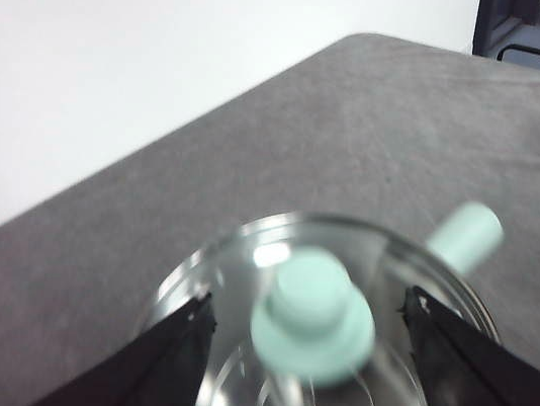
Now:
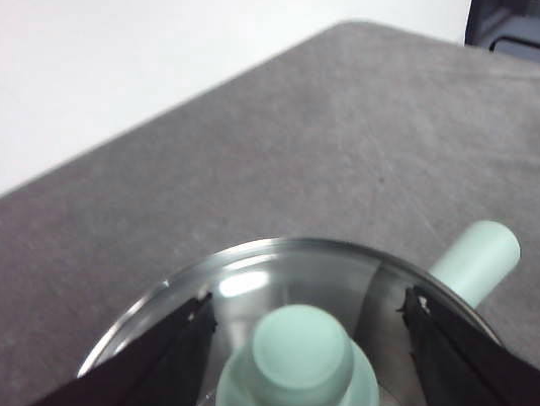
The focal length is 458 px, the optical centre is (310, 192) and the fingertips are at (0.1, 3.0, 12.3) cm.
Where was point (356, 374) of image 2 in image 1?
[355, 308]
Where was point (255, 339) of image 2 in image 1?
[280, 276]
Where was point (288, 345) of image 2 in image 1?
[304, 280]
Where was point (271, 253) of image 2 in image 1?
[289, 230]
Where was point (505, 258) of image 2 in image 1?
[489, 234]
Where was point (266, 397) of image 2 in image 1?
[288, 318]
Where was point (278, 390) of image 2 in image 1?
[297, 311]
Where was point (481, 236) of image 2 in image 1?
[467, 215]
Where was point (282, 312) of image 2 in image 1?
[299, 258]
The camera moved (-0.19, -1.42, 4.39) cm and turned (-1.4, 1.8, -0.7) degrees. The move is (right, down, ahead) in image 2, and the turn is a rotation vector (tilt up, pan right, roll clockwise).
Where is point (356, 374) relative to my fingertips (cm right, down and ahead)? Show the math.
In image 1: (355, 308)
Lens distortion: small
With the camera's turn undone = (355, 308) rotated by (1.4, -1.8, 0.7) degrees = (339, 296)
Parallax in y = 296 − 374 = -78 px
Pixels from centre = 296 − 192 = 104 px
Depth = (focal length × move down − pixels from centre × move ahead) ÷ parallax = (458 × (-1.42) − 104 × 4.39) ÷ (-78) = (-650.36 − 456.56) ÷ (-78) = -1106.92 ÷ (-78) = 14.2 cm
Right of the camera = (x − centre x) × depth ÷ focal length = (356 − 310) × 14.2 ÷ 458 = 1.4 cm
Down from the camera = (y − centre y) × depth ÷ focal length = (374 − 192) × 14.2 ÷ 458 = 5.6 cm
Offset = (right, down, depth) − fingertips = (1.4, 5.6, 14.2) − (0.1, 3.0, 12.3) = (1.3, 2.6, 1.9) cm
Between the fingers? no
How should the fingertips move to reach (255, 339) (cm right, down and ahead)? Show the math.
In image 1: (280, 276)
Lens distortion: small
With the camera's turn undone = (280, 276) rotated by (1.4, -1.8, 0.7) degrees = (265, 264)
Parallax in y = 264 − 339 = -75 px
Pixels from centre = 264 − 192 = 72 px
Depth = (focal length × move down − pixels from centre × move ahead) ÷ parallax = (458 × (-1.42) − 72 × 4.39) ÷ (-75) = (-650.36 − 316.08) ÷ (-75) = -966.44 ÷ (-75) = 12.9 cm
Right of the camera = (x − centre x) × depth ÷ focal length = (255 − 310) × 12.9 ÷ 458 = -1.5 cm
Down from the camera = (y − centre y) × depth ÷ focal length = (339 − 192) × 12.9 ÷ 458 = 4.1 cm
Offset = (right, down, depth) − fingertips = (-1.5, 4.1, 12.9) − (0.1, 3.0, 12.3) = (-1.6, 1.1, 0.6) cm
Between the fingers? maybe
